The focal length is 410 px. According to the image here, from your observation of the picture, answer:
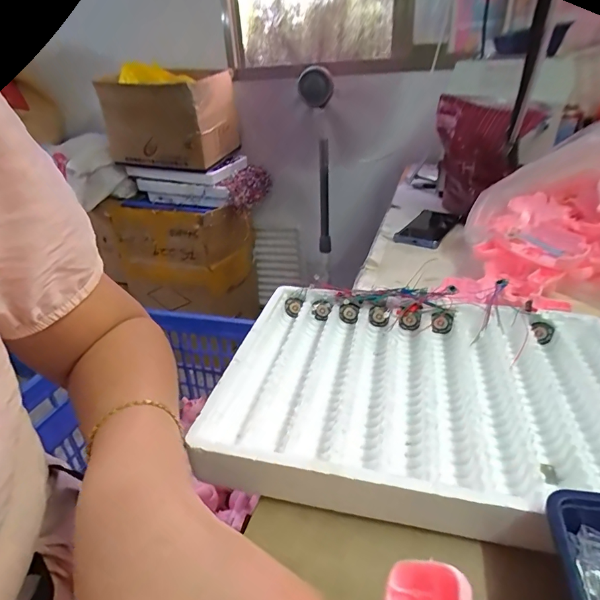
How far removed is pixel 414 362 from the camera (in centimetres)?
39.5

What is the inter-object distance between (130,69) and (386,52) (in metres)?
0.827

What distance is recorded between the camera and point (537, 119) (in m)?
0.672

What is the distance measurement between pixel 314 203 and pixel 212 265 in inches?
15.76

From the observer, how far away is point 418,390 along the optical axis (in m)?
0.365

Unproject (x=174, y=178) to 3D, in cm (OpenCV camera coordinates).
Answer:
(-41.7, -40.6, 135.3)

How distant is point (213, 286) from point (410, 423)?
1.134m

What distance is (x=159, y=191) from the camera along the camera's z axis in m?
1.396

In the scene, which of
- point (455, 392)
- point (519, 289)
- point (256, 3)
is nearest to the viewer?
point (455, 392)

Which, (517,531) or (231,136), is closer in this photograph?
(517,531)

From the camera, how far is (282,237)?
1.630 meters

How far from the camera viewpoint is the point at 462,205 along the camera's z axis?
82.2cm

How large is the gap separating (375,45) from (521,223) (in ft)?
3.385

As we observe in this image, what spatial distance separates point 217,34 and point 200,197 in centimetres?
52.8

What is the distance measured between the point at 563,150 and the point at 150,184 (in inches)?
47.93

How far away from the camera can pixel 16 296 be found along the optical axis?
225 mm

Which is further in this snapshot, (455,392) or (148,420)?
(455,392)

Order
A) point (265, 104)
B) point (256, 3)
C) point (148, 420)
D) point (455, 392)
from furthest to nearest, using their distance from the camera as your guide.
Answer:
point (256, 3) > point (265, 104) > point (455, 392) > point (148, 420)

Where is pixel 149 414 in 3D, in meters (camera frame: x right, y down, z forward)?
(-0.078, 0.059, 0.210)

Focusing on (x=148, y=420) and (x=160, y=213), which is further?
(x=160, y=213)

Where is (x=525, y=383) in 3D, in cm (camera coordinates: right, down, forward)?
(20.9, 7.8, 37.7)

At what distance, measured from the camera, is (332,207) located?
4.433ft

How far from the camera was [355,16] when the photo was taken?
52.73 inches
